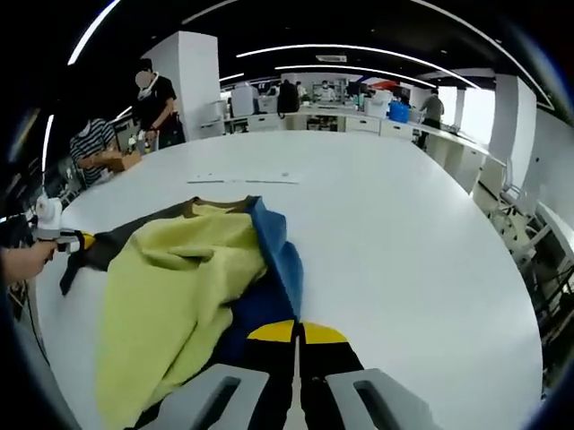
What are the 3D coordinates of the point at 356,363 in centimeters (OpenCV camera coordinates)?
(2.6, 5.6, 6.3)

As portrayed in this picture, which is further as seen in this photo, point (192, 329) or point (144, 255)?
point (144, 255)

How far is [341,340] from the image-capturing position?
82 millimetres

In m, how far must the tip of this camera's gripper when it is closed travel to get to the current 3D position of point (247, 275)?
0.068

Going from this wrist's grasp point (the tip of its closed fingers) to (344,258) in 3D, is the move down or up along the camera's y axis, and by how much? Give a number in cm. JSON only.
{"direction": "up", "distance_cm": 2.6}

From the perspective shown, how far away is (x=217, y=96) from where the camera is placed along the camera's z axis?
2393 mm

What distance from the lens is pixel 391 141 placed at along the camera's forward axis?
0.654 meters

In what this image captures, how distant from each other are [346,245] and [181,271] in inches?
7.66

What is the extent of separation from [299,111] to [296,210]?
221.7 centimetres

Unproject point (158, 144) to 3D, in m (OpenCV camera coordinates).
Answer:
(-1.032, -0.661, 1.056)

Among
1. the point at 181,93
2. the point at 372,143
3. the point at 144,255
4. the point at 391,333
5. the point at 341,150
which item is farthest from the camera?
the point at 181,93

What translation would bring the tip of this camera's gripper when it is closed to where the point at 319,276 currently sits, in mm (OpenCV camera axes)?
(15, -10, 61)

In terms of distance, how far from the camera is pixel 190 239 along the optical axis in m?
0.217

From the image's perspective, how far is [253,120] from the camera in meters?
1.945

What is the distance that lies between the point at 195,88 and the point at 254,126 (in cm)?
133.7

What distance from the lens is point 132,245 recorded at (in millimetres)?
221

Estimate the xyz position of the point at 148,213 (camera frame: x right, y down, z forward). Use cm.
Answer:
(-31.3, -3.8, 31.9)

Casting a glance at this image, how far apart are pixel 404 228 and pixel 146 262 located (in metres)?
0.353

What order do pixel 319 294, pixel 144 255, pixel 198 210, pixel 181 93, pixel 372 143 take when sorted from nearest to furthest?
pixel 319 294 → pixel 144 255 → pixel 198 210 → pixel 372 143 → pixel 181 93

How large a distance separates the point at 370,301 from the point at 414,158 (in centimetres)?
55.4

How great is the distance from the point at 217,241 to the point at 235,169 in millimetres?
296

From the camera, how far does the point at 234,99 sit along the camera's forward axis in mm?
1843

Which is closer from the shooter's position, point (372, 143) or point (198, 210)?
point (198, 210)

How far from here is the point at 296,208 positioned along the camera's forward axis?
289 mm

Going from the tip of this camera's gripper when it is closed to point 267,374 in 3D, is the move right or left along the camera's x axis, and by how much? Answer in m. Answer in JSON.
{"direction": "left", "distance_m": 0.021}

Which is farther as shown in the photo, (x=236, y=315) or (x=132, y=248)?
(x=132, y=248)

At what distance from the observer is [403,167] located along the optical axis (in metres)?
0.417
